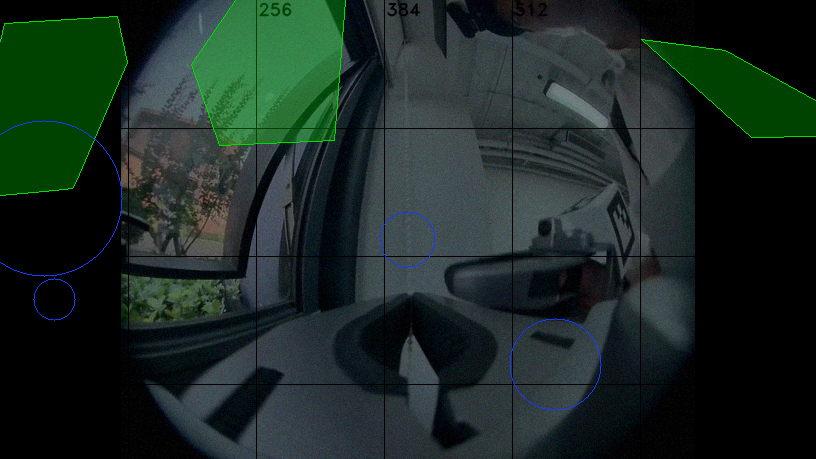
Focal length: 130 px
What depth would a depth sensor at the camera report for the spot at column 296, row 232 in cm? 15.9 cm
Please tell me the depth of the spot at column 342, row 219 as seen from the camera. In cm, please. 20.4 cm
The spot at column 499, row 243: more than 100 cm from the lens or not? yes
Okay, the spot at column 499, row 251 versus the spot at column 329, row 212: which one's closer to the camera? the spot at column 329, row 212
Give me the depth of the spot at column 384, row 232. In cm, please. 23.0 cm
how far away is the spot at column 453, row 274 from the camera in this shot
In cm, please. 9.5 cm
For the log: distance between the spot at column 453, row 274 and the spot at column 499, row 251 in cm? 201.9 cm
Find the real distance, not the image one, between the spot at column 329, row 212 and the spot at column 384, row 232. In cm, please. 9.9 cm
